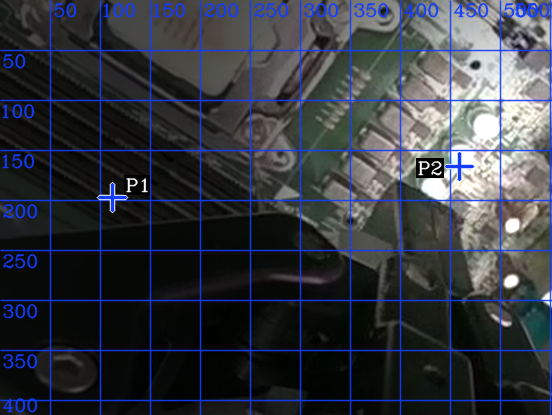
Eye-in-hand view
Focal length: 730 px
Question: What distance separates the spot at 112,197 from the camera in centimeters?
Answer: 25.3 cm

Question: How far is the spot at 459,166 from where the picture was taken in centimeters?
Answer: 23.0 cm

